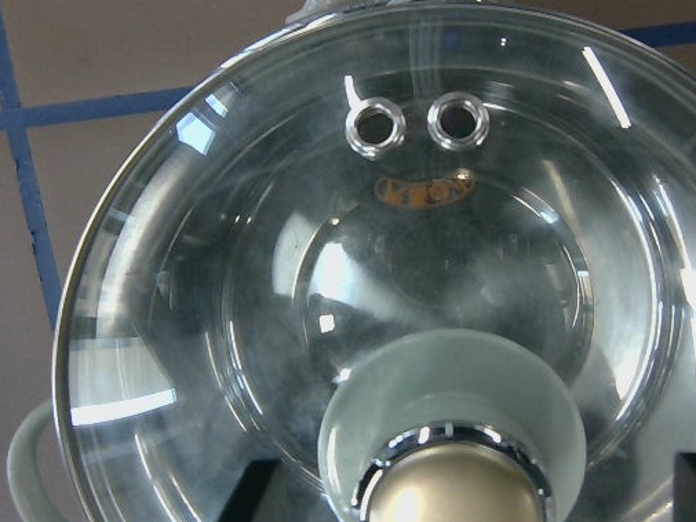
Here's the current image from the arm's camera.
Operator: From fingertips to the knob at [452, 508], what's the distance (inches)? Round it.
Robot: 1 in.
